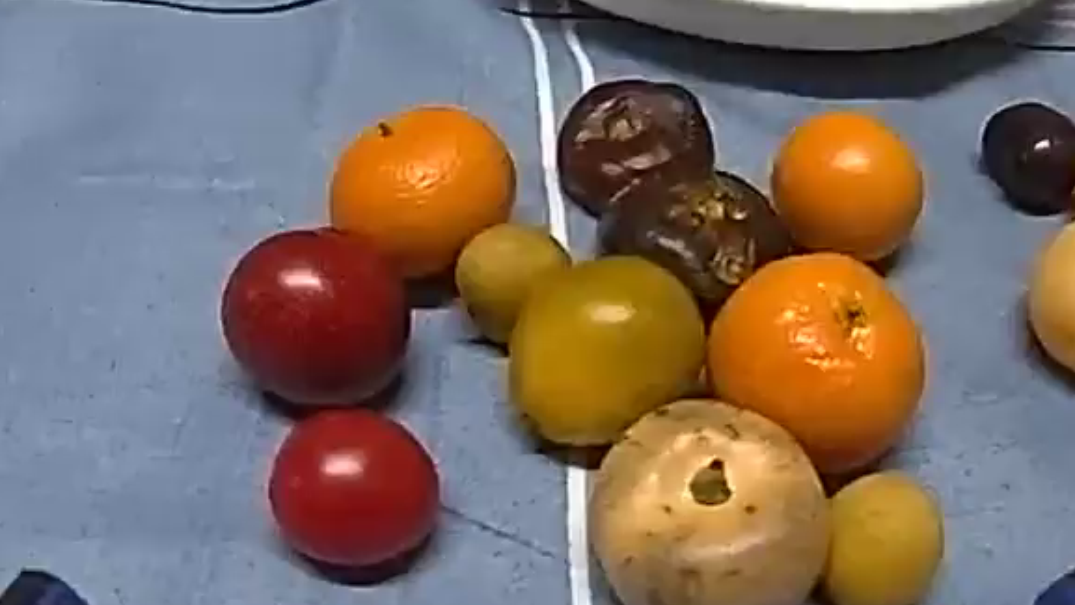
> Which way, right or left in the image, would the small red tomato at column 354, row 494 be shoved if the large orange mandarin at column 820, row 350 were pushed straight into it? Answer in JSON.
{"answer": "left"}
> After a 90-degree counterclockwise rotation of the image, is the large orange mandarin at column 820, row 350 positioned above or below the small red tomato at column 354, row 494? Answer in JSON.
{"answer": "above"}
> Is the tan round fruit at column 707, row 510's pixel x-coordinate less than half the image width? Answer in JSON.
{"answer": "no"}
